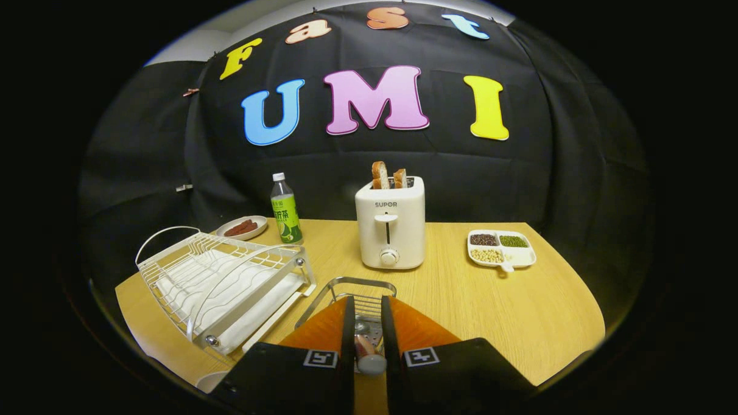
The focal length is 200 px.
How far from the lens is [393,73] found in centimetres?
52.2

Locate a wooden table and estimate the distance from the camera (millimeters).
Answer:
(522, 307), 196 millimeters

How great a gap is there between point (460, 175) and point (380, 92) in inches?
16.24

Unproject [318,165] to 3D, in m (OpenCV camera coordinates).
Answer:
(-0.177, -0.171, 0.667)

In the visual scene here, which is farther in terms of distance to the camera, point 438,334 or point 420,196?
point 420,196

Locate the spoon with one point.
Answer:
(368, 356)

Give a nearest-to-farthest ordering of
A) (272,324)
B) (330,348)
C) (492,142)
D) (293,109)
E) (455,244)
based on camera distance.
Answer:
(330,348) → (272,324) → (455,244) → (492,142) → (293,109)

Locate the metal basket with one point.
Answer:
[363,295]

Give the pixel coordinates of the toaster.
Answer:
(390, 225)

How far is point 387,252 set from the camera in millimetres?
329

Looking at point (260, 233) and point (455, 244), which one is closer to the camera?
point (455, 244)

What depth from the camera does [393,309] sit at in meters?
0.116

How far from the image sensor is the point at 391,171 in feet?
2.086

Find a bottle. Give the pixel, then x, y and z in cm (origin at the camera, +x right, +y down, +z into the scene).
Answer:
(286, 211), at (-19.6, 0.9, 44.6)

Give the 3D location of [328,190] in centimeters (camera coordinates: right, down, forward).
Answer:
(-14.2, -7.1, 69.1)

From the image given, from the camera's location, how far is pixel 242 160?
71.6cm

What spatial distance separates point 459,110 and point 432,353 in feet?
2.330

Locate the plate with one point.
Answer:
[212, 380]

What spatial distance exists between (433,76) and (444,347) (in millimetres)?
759

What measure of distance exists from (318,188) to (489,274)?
1.990 feet

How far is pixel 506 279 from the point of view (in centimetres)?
27.1

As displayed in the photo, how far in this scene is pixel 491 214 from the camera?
0.638m

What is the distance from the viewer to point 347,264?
38.3 centimetres
